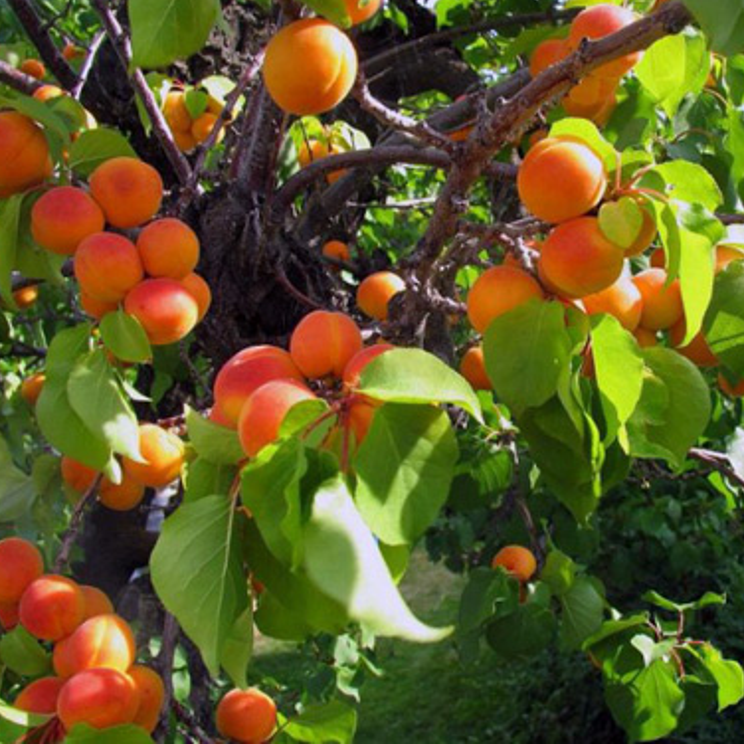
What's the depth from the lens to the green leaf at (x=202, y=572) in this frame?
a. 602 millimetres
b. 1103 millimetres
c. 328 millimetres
a
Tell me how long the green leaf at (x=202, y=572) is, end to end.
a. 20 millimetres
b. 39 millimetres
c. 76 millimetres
c
